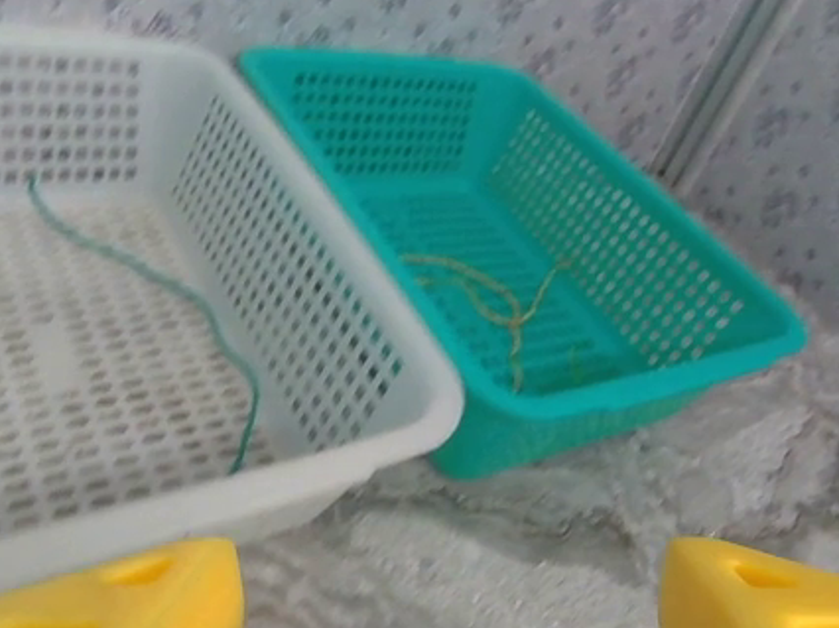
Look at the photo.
Relative to my fingertips, how far to the side is the white basket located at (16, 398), in cm? A rough figure will do. Tell me briefly. Roughly 21cm left.
How much more forward travel do the fingers need to be level with the white basket, in cm? A rough figure will do. Tell me briefly. About 24cm along the axis.
